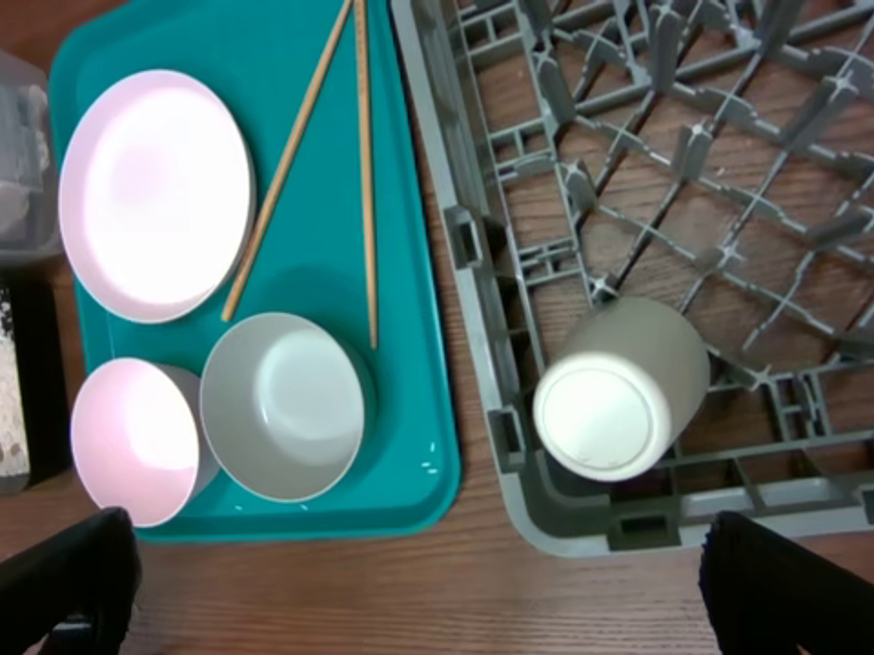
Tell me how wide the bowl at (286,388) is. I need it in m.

Roughly 0.116 meters.

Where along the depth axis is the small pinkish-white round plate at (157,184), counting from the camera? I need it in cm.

The depth is 45.4 centimeters.

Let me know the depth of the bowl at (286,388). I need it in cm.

About 41.7 centimeters from the camera.

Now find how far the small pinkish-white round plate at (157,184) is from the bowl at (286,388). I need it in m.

Around 0.191 meters.

